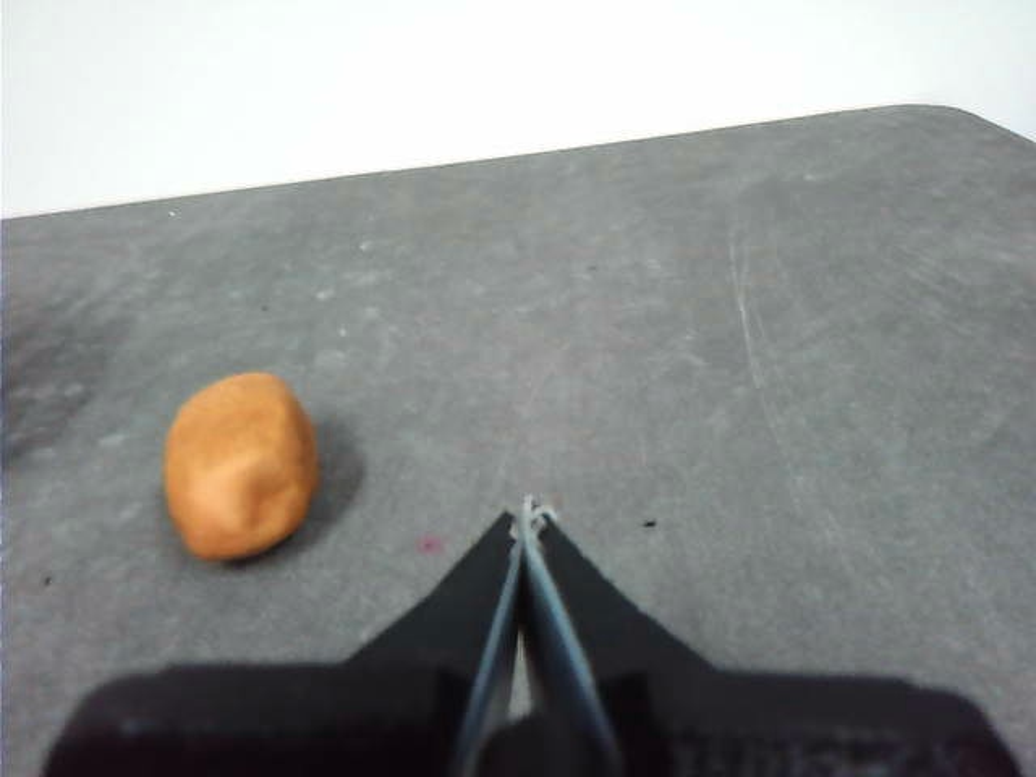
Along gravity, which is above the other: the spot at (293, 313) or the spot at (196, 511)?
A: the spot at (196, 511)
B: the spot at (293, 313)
A: the spot at (196, 511)
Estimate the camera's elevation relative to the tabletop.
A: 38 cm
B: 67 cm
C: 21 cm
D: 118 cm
C: 21 cm
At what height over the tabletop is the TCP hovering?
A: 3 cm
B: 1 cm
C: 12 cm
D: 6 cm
C: 12 cm
